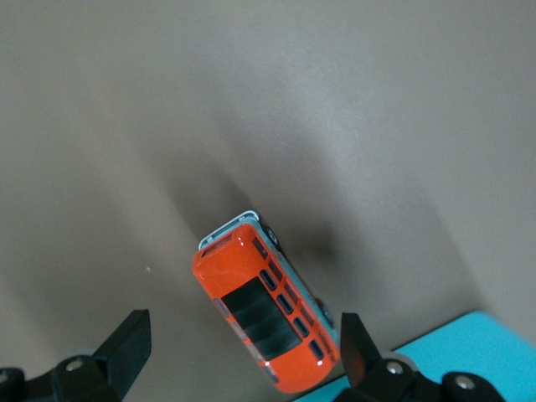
Prompt: The bus @ <268, 318> — how far ahead of the fingertips along the approach axis?
Response: 27 millimeters

Prompt: Compute the lateral displacement of the bus @ <268, 318> from the center of the fingertips.
Response: 10 millimeters right

